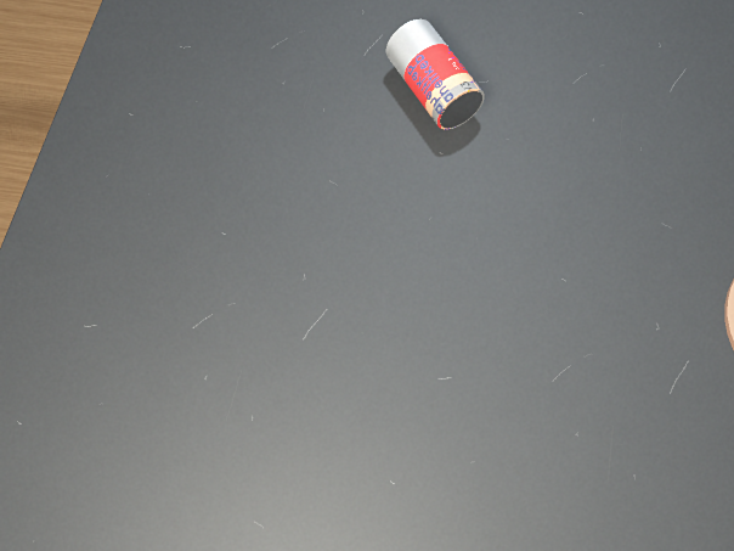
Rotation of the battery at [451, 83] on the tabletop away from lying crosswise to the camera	61 deg
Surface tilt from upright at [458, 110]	0 deg
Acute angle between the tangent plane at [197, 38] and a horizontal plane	0 deg
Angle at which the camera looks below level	66 deg
